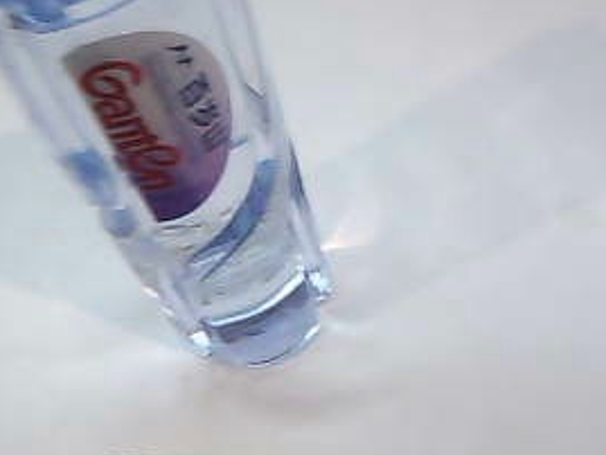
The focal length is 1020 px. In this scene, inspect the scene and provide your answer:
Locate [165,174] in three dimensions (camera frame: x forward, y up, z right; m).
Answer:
(0.245, 0.013, -0.033)

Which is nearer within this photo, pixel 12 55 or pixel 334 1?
pixel 12 55

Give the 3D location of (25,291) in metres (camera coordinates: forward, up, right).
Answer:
(0.401, -0.026, -0.111)

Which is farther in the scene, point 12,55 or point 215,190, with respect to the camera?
point 215,190

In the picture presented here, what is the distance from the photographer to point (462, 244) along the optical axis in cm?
38.5

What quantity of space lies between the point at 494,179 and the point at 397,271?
0.166 feet

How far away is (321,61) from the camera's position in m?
0.429

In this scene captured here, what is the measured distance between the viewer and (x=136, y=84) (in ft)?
0.697

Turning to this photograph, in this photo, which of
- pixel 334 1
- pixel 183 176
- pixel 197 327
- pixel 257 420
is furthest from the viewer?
pixel 334 1

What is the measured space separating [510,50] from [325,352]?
0.142m

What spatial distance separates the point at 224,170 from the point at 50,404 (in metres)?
0.166

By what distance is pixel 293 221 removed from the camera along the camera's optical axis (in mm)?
309

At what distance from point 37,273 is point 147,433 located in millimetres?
84

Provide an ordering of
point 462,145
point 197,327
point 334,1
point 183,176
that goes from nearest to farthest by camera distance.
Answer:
point 183,176 < point 197,327 < point 462,145 < point 334,1

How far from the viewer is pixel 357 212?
0.397 meters

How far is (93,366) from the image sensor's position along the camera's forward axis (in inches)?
15.08

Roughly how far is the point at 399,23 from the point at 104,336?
0.176 meters

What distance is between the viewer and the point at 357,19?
1.429 feet

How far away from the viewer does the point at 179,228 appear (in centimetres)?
27.1

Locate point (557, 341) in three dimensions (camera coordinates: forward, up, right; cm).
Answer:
(36.5, -3.9, 8.5)

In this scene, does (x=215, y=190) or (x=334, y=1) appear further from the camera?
(x=334, y=1)

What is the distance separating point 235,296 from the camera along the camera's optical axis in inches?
12.38

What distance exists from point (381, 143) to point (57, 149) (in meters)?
0.189
